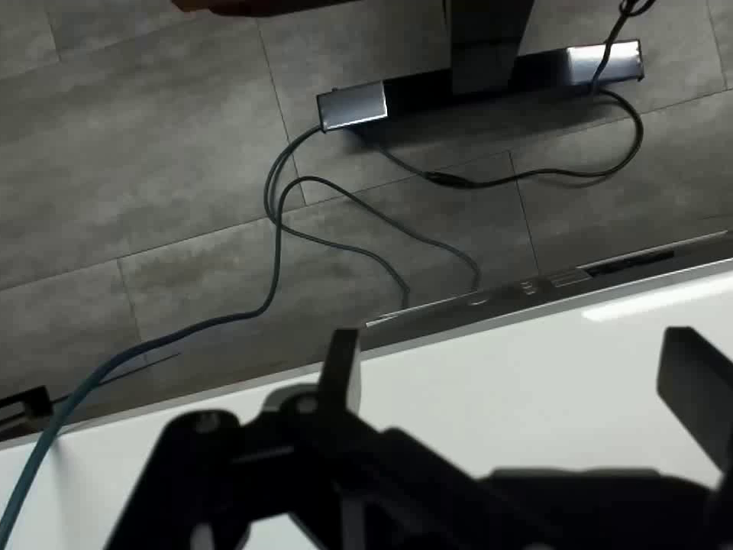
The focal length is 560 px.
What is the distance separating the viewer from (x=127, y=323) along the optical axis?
137.3 cm

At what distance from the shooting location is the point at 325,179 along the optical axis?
4.192 ft

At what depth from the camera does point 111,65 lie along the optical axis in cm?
134.9

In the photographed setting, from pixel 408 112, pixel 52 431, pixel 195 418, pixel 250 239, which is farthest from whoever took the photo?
pixel 250 239

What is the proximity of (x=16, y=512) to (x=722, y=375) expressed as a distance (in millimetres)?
430

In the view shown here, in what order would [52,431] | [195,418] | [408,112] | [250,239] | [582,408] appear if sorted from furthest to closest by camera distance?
[250,239], [408,112], [52,431], [582,408], [195,418]

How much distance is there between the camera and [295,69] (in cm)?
127.5

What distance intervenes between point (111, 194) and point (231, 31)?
1.542ft

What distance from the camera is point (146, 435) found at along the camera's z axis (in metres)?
0.404

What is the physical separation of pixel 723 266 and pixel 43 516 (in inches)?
19.51

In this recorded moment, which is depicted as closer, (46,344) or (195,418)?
(195,418)

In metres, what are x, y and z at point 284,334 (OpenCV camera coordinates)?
(-0.188, 0.139, 1.315)

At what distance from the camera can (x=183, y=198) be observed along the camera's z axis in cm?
133.6

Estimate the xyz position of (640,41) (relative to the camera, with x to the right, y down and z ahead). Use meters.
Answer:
(0.562, -0.479, 1.115)

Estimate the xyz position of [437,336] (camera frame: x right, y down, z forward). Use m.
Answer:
(0.047, 0.041, 0.368)

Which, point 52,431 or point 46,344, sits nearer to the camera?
point 52,431

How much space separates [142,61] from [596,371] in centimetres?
131.2

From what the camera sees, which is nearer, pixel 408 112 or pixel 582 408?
pixel 582 408

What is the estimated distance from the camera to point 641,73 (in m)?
1.115

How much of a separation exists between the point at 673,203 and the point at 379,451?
1254 millimetres

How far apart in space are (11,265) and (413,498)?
1588mm

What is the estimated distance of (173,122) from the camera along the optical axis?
4.368ft

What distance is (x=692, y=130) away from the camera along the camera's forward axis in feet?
3.737
